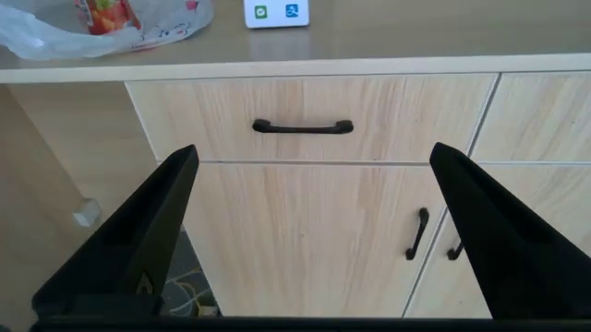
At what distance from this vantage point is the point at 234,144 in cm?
40.0

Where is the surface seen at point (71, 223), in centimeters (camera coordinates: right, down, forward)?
(-89.1, 22.5, 120.5)

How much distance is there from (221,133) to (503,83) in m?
0.332

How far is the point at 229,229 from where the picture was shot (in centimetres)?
53.3

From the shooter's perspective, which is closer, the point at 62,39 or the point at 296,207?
the point at 62,39

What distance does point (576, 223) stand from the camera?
0.514 meters

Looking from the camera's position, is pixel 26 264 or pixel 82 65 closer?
pixel 82 65

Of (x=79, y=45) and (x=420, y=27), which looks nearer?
(x=79, y=45)

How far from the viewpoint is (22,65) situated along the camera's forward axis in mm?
341

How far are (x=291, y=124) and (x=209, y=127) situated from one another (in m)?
0.105

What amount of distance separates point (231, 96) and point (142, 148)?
0.770 metres

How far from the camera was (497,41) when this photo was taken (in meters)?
0.335

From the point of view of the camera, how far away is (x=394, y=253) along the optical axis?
1.857 feet

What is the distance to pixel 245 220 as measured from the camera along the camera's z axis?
517mm

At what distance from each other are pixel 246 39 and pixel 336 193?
0.820 feet

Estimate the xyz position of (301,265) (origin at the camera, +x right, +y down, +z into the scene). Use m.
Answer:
(0.016, 0.195, 0.603)

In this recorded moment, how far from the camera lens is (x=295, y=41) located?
36.4cm
